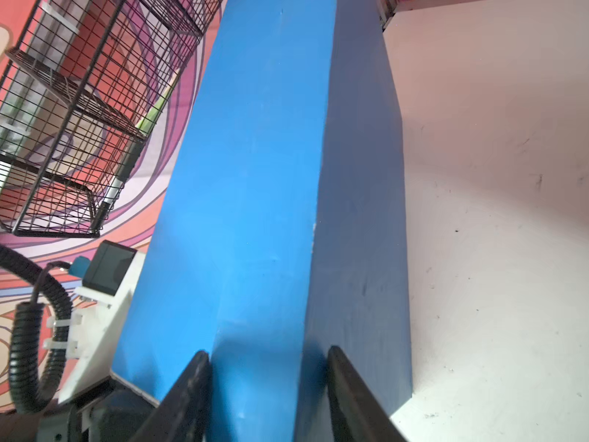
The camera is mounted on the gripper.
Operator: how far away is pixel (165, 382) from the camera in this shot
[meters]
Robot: 0.10 meters
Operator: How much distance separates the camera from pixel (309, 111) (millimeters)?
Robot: 107 millimeters
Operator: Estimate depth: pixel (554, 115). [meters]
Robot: 0.29 meters
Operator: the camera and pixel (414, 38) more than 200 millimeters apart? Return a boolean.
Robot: true
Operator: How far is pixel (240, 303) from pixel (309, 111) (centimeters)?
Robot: 8 centimeters
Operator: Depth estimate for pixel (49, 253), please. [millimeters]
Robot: 361 millimeters
